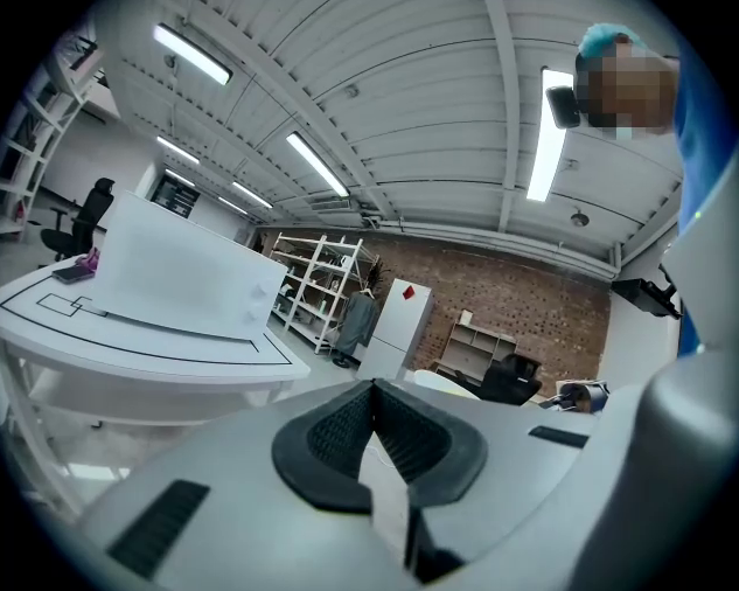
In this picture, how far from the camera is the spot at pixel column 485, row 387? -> Around 3.7 ft.
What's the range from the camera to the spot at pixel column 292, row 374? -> It's about 1.4 ft away.
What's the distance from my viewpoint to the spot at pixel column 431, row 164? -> About 5.8 ft from the camera.
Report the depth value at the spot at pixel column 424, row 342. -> Somewhere near 8.2 ft.
